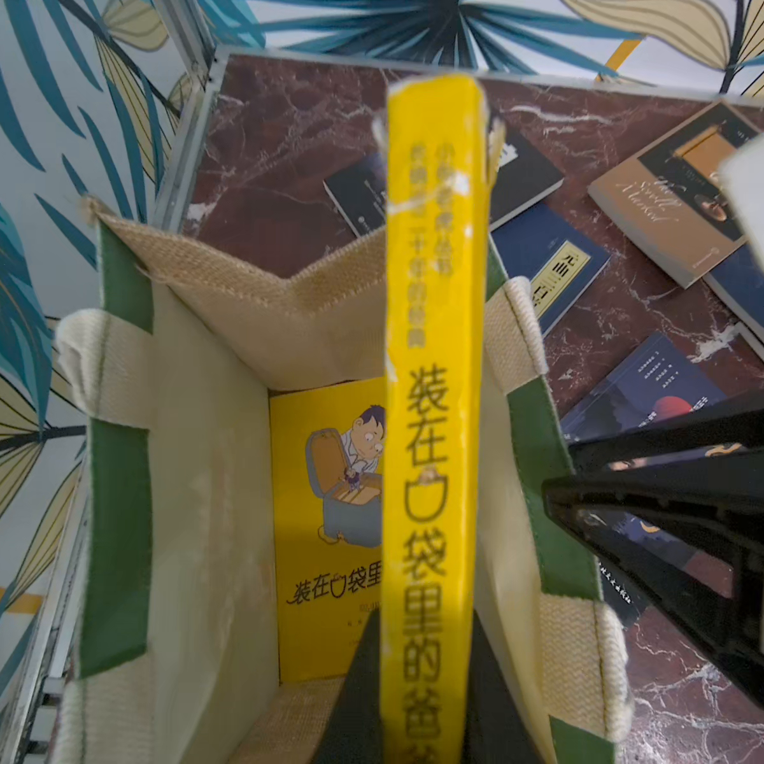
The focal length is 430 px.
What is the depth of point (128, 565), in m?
0.156
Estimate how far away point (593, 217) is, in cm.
46.6
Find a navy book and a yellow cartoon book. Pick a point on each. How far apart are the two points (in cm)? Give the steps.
Navy book: pixel (547, 253), depth ~ 43.7 cm
Yellow cartoon book: pixel (327, 423), depth ~ 35.7 cm
Offset in the image plane ~ 25.9 cm
Depth offset = 43.7 - 35.7 = 8.0 cm
Total distance = sqrt(offset in the image plane**2 + depth offset**2) = sqrt(25.9**2 + 8.0**2) = 27.1 cm
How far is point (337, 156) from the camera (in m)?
0.474
